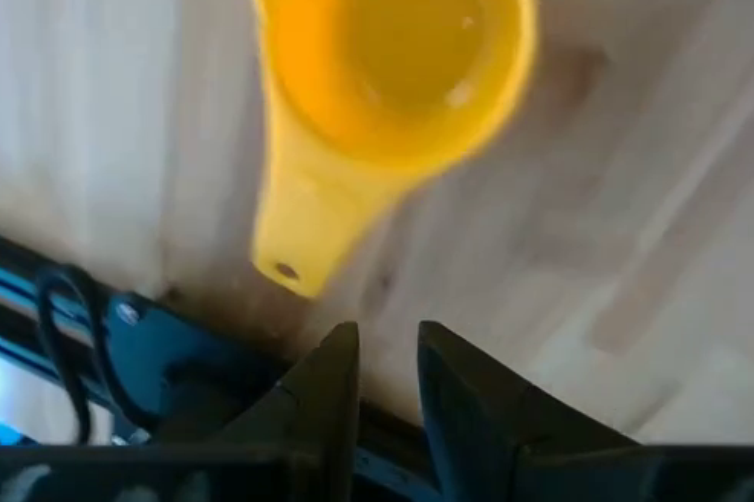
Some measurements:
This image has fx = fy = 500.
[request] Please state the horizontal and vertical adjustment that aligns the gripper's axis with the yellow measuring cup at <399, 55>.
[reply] 0.007 m to the right, then 0.063 m up
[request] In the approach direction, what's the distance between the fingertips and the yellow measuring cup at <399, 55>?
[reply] 0.079 m
